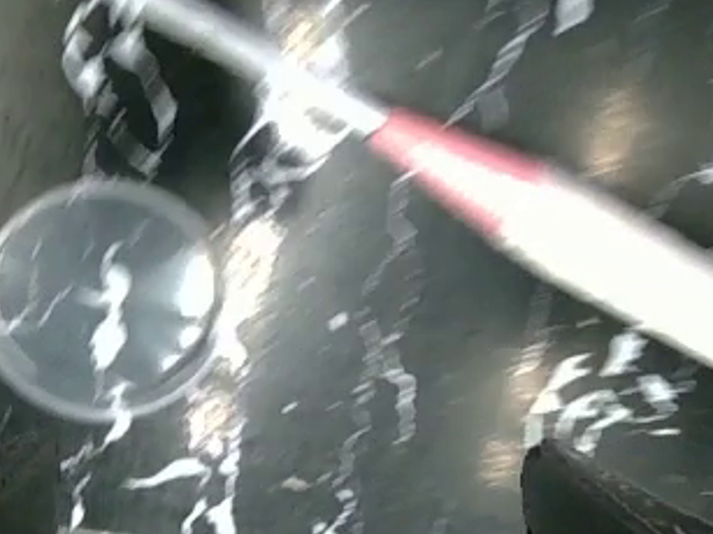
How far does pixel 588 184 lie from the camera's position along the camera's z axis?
0.267m

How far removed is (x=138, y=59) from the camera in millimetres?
226

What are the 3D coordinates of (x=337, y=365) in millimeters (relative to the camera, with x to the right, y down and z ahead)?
(-6, 29, 266)

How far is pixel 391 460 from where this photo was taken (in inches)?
11.03

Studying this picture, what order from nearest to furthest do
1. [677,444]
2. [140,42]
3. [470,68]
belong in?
[140,42]
[470,68]
[677,444]

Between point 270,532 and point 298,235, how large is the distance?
96 mm

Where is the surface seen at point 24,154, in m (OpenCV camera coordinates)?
(-0.084, -0.028, 0.226)

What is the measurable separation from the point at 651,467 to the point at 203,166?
181 millimetres

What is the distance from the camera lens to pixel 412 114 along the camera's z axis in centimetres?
24.6

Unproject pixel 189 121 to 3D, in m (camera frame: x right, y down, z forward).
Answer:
(-0.043, -0.037, 0.234)

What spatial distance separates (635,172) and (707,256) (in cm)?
3.9

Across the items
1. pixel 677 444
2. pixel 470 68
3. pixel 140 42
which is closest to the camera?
pixel 140 42

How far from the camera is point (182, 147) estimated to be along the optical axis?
236 millimetres

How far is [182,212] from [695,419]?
7.19 inches

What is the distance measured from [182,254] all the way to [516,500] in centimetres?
13.9

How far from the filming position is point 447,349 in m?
0.273

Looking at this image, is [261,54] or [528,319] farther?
[528,319]

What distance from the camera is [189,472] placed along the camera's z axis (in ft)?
0.868

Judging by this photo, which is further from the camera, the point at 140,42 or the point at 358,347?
the point at 358,347

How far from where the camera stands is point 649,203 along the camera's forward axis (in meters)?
0.274

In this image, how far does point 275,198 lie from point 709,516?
0.638ft

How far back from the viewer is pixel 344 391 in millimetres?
269
